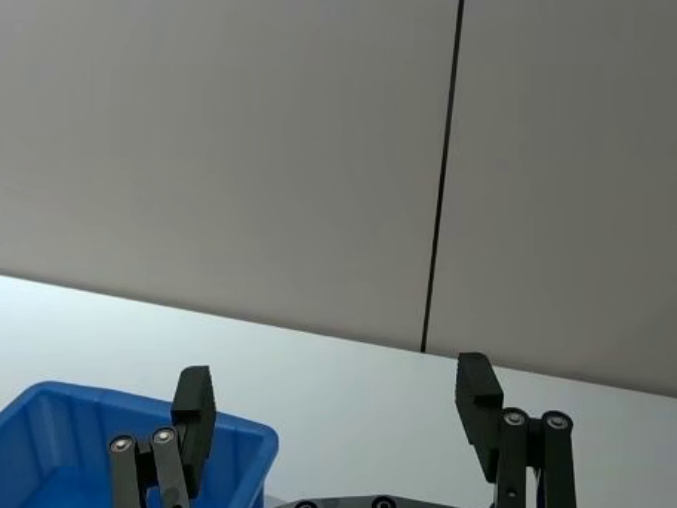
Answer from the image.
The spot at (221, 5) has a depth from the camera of 49.2 cm.
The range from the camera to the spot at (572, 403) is 51.3 cm.
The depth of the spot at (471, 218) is 51.3 cm.
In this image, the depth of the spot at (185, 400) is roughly 15.1 cm.
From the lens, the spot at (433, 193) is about 51.3 cm away.
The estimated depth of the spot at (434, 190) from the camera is 51.1 cm.
